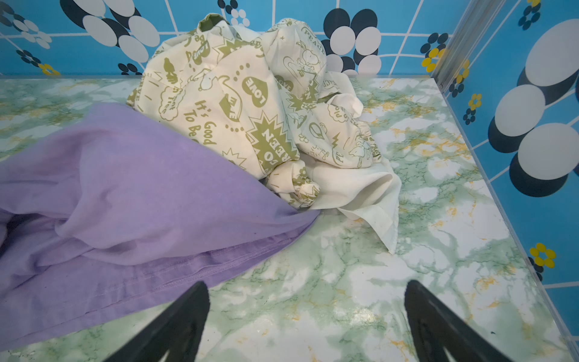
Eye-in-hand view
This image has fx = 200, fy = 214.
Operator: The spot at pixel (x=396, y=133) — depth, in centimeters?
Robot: 38.3 centimeters.
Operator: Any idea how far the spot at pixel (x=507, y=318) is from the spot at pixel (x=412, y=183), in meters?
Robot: 0.187 meters.
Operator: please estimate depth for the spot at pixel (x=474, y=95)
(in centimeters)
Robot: 42.4 centimeters.
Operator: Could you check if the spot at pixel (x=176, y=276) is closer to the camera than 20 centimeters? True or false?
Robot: False.
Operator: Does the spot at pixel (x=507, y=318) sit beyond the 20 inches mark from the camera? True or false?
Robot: False.
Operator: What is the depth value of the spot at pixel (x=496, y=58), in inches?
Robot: 14.7 inches.
